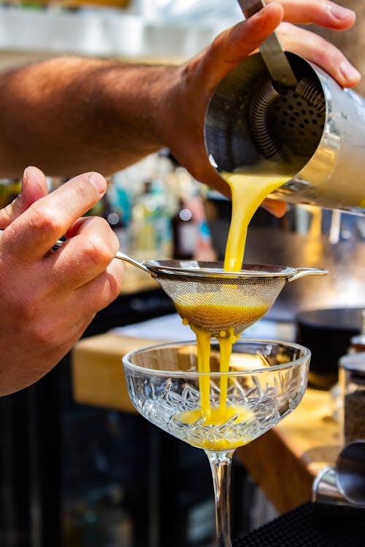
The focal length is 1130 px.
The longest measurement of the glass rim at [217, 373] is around 9.7 cm.
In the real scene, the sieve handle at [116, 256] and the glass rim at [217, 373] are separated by 8.2 cm, point to point.
